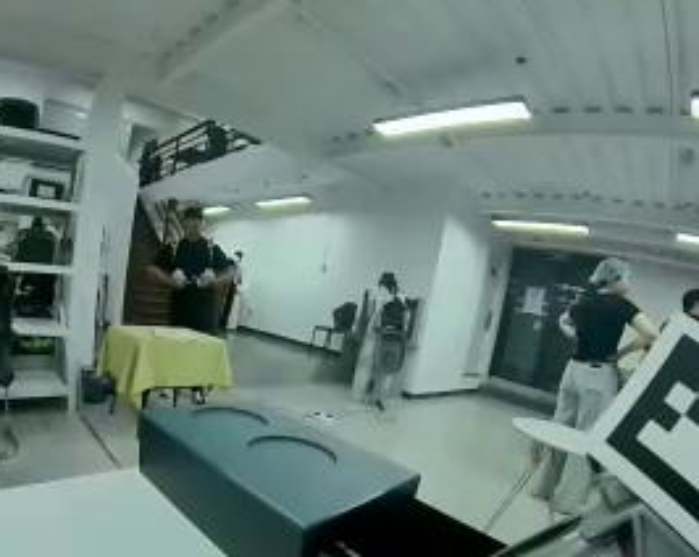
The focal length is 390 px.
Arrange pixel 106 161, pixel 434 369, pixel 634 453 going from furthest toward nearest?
1. pixel 434 369
2. pixel 106 161
3. pixel 634 453

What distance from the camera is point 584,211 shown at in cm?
474.4

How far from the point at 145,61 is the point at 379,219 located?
10.922ft

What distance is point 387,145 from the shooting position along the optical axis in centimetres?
426.4

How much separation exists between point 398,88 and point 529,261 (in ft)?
12.692

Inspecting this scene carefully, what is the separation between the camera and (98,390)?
2.610 m

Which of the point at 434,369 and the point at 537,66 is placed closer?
the point at 537,66

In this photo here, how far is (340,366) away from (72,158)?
13.051ft

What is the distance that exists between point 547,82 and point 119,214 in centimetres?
471.6

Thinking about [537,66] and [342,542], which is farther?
[537,66]

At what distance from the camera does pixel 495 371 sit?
6.182 meters

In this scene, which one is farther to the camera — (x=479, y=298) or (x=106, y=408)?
(x=479, y=298)

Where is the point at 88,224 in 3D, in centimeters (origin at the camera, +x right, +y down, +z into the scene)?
(-191.3, -50.1, 269.1)

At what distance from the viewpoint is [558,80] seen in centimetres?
279.1

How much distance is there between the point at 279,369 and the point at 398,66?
362.6 cm

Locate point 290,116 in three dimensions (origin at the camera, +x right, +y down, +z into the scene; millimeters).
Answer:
(-587, -1714, 4227)

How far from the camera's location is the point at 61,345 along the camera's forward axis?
2.573 meters

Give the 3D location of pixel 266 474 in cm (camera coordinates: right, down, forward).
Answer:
(-6.2, 14.4, 26.4)

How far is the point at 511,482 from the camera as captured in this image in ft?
8.639

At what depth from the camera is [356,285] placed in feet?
18.211

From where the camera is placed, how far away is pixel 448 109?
284.5cm

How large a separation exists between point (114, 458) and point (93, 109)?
2.730 metres

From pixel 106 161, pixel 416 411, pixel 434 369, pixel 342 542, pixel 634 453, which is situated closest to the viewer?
pixel 634 453
